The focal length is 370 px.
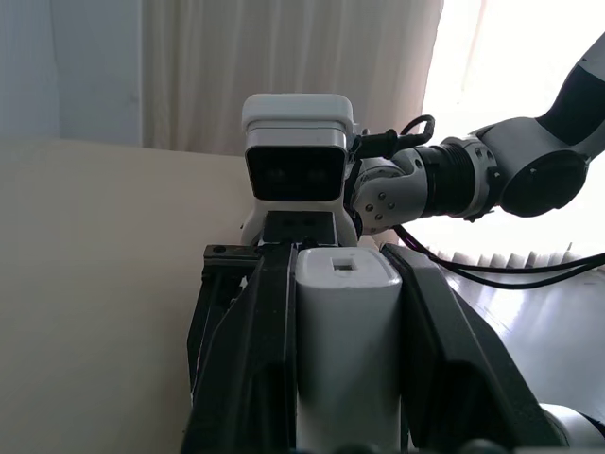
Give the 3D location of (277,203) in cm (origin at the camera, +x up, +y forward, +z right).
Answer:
(1.2, 18.2, -1.3)

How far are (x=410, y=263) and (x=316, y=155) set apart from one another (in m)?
0.083

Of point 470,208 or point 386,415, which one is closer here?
point 386,415

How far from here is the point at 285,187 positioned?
0.172 m

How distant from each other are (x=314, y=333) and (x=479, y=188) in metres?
0.254

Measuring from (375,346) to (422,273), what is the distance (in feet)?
0.059

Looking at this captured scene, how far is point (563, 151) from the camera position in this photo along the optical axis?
262 millimetres

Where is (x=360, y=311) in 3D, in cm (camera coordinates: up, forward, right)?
(-1.6, 7.3, 1.1)

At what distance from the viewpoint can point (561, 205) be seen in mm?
283

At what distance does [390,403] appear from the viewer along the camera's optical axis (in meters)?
0.075

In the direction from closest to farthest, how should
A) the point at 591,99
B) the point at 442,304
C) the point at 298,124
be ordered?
1. the point at 442,304
2. the point at 298,124
3. the point at 591,99

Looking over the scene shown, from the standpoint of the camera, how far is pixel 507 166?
0.276m

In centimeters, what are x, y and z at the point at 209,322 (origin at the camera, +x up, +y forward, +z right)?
(-3.8, 14.8, -3.8)

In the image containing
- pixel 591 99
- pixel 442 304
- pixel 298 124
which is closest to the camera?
pixel 442 304

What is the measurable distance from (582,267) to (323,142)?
264mm

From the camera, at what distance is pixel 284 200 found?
0.180m

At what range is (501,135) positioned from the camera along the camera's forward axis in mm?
288

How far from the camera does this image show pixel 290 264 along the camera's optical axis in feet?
0.274

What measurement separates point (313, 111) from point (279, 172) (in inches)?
1.18

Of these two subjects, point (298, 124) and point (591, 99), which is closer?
point (298, 124)

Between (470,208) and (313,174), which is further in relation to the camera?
(470,208)

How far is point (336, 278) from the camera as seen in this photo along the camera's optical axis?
7.6 cm

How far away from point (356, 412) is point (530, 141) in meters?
0.274
